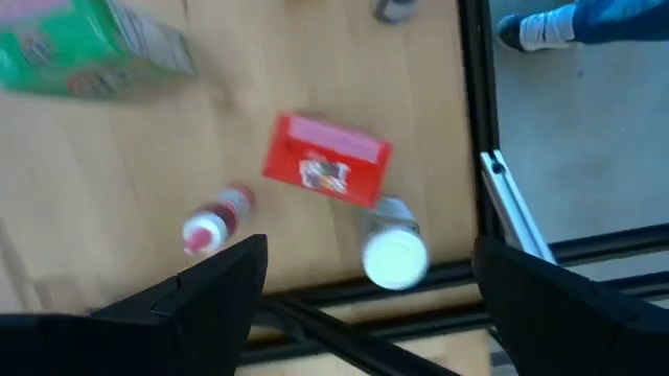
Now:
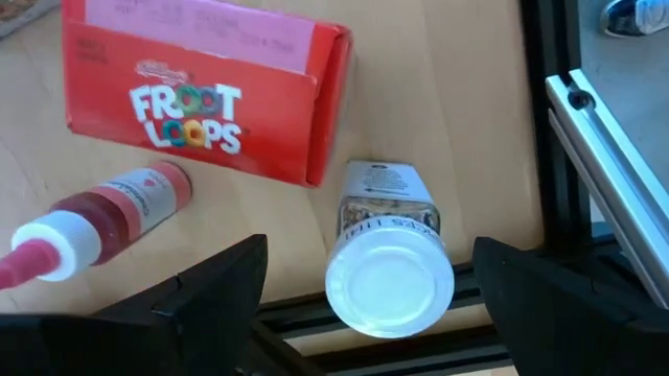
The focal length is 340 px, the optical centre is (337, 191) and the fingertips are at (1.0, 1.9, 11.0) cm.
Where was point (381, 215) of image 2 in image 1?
[393, 225]
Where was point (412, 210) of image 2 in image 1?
[406, 224]
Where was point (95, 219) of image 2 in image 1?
[224, 220]
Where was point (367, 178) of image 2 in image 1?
[382, 206]
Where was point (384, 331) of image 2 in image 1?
[391, 285]
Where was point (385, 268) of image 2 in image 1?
[395, 251]
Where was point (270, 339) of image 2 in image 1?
[306, 308]
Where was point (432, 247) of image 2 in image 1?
[417, 241]
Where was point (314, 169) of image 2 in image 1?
[372, 201]
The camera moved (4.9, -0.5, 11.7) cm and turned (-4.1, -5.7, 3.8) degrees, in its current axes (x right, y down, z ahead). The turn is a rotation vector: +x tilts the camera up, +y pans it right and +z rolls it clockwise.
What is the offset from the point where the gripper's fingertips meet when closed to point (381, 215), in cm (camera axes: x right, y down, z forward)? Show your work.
In image 1: (393, 225)
Lens distortion: small
Without the rotation = (393, 225) rotated by (4.1, 5.7, -3.8) degrees = (429, 196)
Disparity in x = 429 - 381 = 48 px
Pixels from centre = 429 - 337 = 92 px
Depth = (focal length * move right - pixels from centre * move ahead) / disparity = (340 * 4.9 - 92 * 11.7) / 48 = (1666 - 1076.4) / 48 = 589.6 / 48 = 12.3 cm
Right of the camera = (x - centre x) * depth / focal length = (381 - 337) * 12.3 / 340 = 1.6 cm
Down from the camera = (y - centre y) * depth / focal length = (215 - 191) * 12.3 / 340 = 0.9 cm
From the fingertips = (right, down, depth) - fingertips = (1.6, 0.9, 12.3) - (1.0, 1.9, 11.0) = (0.6, -1.0, 1.3) cm
Would closing now pinch that exact spot? no
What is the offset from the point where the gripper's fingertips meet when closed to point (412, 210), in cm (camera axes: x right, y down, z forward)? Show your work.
In image 1: (406, 224)
Lens distortion: small
Without the rotation = (406, 224) rotated by (4.1, 5.7, -3.8) degrees = (443, 194)
Disparity in x = 443 - 412 = 31 px
Pixels from centre = 443 - 337 = 106 px
Depth = (focal length * move right - pixels from centre * move ahead) / disparity = (340 * 4.9 - 106 * 11.7) / 31 = (1666 - 1240.2) / 31 = 425.8 / 31 = 13.7 cm
Right of the camera = (x - centre x) * depth / focal length = (412 - 337) * 13.7 / 340 = 3.0 cm
Down from the camera = (y - centre y) * depth / focal length = (210 - 191) * 13.7 / 340 = 0.8 cm
From the fingertips = (right, down, depth) - fingertips = (3.0, 0.8, 13.7) - (1.0, 1.9, 11.0) = (2.0, -1.1, 2.7) cm
Would closing now pinch that exact spot? no
